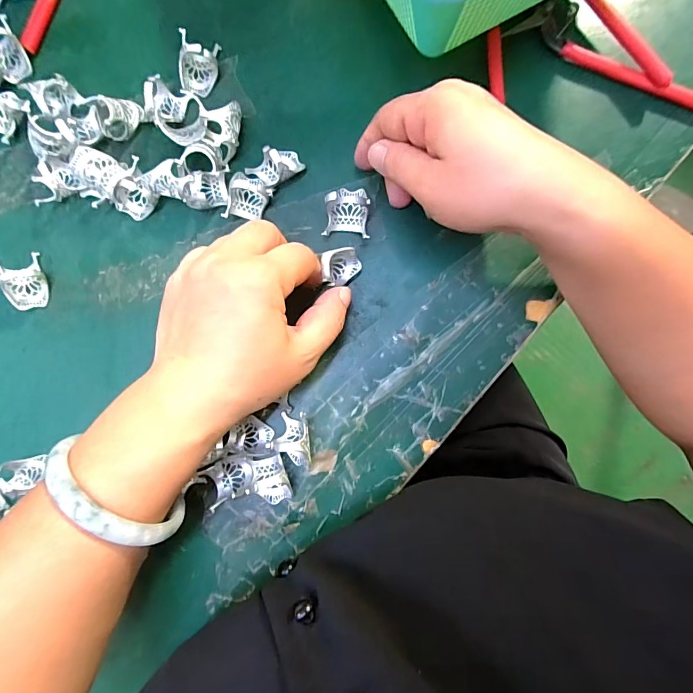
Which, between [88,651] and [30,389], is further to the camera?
[30,389]

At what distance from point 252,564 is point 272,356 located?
0.149 metres

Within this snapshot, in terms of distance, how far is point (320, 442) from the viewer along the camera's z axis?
10.21 inches

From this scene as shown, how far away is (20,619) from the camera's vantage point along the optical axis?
0.158m

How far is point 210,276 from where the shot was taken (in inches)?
7.48

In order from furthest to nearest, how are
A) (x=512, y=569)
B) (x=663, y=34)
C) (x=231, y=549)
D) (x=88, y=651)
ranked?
(x=663, y=34) → (x=231, y=549) → (x=88, y=651) → (x=512, y=569)

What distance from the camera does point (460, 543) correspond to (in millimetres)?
174

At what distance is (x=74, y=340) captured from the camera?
26.8 centimetres

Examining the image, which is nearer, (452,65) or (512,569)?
(512,569)

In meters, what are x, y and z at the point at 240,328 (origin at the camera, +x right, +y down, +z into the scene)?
(-0.049, -0.008, 0.187)

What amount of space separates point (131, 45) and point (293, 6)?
0.115 meters

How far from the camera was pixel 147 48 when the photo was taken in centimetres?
28.1

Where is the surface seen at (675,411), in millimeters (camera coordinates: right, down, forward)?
(191, 38, 236)

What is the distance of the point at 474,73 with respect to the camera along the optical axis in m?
0.263

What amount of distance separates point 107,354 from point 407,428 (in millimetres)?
200

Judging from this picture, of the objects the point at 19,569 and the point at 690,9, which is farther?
the point at 690,9

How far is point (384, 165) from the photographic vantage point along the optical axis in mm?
229

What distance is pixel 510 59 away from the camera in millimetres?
269

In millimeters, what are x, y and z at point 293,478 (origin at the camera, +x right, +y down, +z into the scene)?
(-34, 84, 258)

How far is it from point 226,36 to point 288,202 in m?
0.124

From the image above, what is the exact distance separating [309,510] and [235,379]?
11.5 cm

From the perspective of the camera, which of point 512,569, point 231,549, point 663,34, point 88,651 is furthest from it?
point 663,34

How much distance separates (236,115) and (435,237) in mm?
149
